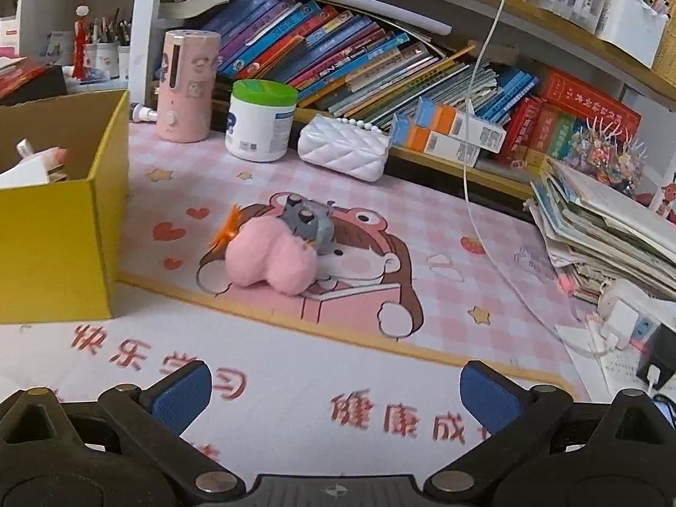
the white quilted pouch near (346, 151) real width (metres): 0.122
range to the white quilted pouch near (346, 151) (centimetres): 52.5
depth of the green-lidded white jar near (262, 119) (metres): 0.494
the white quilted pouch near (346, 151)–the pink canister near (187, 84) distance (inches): 9.5
